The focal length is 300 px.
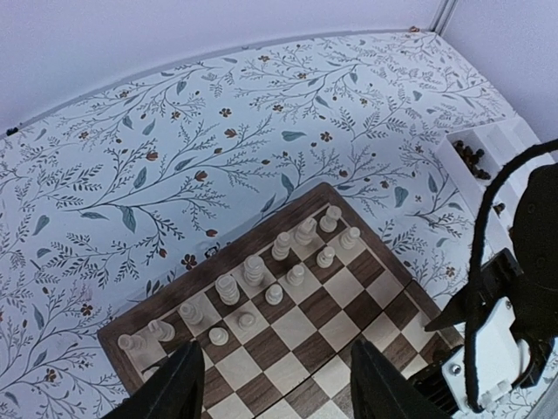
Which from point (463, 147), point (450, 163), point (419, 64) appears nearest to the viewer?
point (450, 163)

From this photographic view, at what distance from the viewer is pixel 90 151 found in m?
0.349

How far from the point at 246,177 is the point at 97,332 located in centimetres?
23.5

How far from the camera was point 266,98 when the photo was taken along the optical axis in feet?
1.359

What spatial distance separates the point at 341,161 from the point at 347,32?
34.8cm

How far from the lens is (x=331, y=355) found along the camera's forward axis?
23.9cm

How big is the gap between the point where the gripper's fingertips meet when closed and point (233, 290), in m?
0.137

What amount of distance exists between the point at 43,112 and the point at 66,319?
36.5 centimetres

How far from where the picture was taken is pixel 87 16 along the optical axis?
0.314 meters

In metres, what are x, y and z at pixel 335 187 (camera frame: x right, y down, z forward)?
(0.071, -0.022, 0.352)

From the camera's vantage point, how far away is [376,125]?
40.9cm

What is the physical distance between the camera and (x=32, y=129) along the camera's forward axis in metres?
0.363

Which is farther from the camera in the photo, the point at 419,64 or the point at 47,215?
the point at 419,64

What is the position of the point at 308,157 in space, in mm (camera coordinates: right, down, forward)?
(40, -60, 369)

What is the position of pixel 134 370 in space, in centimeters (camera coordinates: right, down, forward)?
(-12.6, 14.7, 21.6)

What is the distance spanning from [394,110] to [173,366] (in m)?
0.460

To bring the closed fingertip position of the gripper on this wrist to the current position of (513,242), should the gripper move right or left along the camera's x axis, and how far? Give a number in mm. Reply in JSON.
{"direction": "right", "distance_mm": 114}

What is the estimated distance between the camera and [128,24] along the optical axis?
0.361 m

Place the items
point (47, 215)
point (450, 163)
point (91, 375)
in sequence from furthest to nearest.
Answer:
point (450, 163) > point (47, 215) > point (91, 375)

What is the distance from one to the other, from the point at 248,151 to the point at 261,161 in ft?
0.078

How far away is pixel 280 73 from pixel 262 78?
3.2cm

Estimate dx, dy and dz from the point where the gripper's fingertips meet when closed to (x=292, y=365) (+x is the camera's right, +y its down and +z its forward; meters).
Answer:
(0.014, 0.087, 0.140)

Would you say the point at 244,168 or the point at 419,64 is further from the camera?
the point at 419,64

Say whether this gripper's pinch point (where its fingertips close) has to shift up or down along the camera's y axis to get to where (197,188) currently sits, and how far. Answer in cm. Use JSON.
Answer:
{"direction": "up", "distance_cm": 7.2}

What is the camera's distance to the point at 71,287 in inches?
10.48

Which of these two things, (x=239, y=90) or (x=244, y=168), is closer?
(x=244, y=168)

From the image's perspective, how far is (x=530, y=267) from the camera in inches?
3.87
